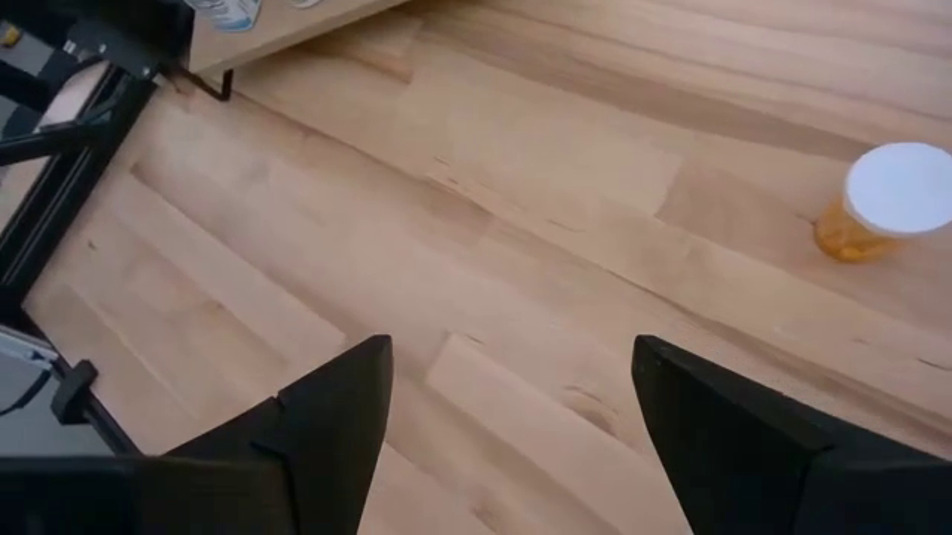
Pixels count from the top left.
<question>Alignment to the yellow bottle at [894, 207], two components please: lateral and vertical. (Unit: centimeters)</question>
<answer>Right 18.2 cm and up 0.6 cm.</answer>
<question>Project the fingertip-to-yellow bottle at [894, 207] vector onto the approach axis: how long is it in centimeters?</question>
<answer>12.0 cm.</answer>
